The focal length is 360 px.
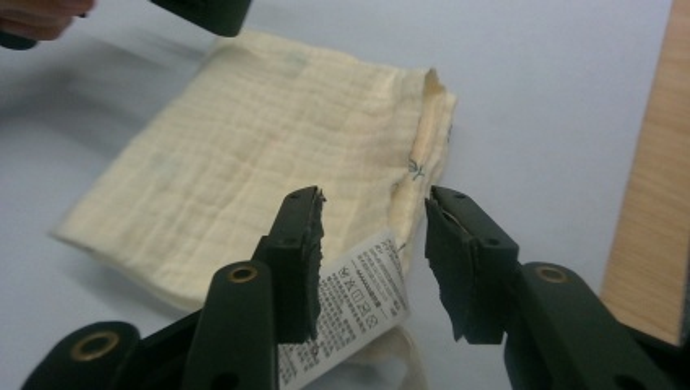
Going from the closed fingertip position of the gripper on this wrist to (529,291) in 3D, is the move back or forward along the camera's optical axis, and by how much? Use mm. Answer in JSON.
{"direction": "back", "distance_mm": 50}

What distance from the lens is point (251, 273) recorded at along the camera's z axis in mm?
70

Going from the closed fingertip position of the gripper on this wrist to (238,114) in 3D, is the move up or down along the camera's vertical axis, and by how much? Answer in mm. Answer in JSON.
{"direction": "up", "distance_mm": 51}

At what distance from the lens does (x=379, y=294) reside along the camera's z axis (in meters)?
0.11

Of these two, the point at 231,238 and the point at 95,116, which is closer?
the point at 231,238

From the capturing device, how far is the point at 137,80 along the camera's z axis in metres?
0.24

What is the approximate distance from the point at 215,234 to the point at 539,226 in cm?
15.2

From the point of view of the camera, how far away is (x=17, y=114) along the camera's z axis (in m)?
0.22

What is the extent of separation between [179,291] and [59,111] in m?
0.17

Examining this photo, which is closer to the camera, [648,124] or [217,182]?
[217,182]

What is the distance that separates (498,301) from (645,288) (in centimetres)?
14.3

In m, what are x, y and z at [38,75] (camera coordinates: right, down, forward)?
(-0.209, -0.082, 0.240)

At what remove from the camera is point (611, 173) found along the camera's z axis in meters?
0.18

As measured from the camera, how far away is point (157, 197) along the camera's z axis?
166 millimetres

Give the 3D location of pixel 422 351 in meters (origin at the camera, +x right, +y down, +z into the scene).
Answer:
(0.031, 0.062, 0.139)

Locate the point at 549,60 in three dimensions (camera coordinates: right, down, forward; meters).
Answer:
(0.136, -0.089, 0.234)

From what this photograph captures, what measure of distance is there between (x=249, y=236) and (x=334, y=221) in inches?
1.52

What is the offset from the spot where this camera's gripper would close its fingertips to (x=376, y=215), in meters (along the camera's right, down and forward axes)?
(0.005, 0.002, 0.040)

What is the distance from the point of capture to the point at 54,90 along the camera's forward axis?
231mm

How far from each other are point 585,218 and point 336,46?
0.19 metres

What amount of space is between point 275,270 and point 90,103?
22.4 centimetres

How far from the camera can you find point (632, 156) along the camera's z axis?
7.49 inches

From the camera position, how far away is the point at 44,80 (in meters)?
0.24

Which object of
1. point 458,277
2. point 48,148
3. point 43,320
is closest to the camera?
point 458,277

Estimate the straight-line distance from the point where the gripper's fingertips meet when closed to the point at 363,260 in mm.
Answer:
15

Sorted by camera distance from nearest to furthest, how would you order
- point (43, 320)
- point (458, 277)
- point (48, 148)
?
1. point (458, 277)
2. point (43, 320)
3. point (48, 148)

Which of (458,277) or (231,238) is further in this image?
(231,238)
